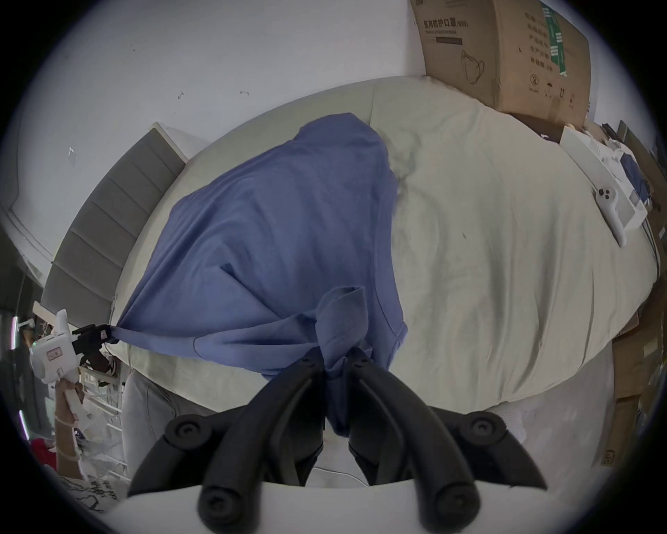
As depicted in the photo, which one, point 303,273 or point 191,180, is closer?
point 303,273

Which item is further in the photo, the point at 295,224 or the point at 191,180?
the point at 191,180

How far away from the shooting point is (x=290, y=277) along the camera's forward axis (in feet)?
0.70

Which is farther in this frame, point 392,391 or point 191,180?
point 191,180

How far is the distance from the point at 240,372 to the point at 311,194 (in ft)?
0.81

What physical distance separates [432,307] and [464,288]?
0.04m

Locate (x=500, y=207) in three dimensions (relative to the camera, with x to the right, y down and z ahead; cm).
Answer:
(21.7, -7.8, 19.0)

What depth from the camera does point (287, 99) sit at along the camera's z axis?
76.1 centimetres

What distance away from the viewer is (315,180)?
0.28m

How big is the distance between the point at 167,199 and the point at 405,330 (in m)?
1.01

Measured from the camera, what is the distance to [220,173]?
497mm

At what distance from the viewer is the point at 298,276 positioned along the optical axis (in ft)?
0.70

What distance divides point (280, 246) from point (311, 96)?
2.969 feet

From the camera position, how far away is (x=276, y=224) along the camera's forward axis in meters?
0.26

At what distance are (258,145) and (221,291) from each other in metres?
0.49

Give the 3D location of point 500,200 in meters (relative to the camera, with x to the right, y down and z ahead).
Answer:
(0.225, -0.090, 0.194)

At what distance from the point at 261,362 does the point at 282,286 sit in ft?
0.28

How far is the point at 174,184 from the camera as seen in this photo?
76.4cm

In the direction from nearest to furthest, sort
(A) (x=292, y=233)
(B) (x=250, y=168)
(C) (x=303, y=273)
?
1. (C) (x=303, y=273)
2. (A) (x=292, y=233)
3. (B) (x=250, y=168)

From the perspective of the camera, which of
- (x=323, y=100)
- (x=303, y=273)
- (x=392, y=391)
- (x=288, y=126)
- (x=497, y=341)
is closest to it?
(x=392, y=391)

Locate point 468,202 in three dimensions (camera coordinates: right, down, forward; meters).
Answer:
(0.174, -0.083, 0.207)

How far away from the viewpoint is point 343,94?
579 mm

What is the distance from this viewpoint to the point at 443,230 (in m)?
0.20
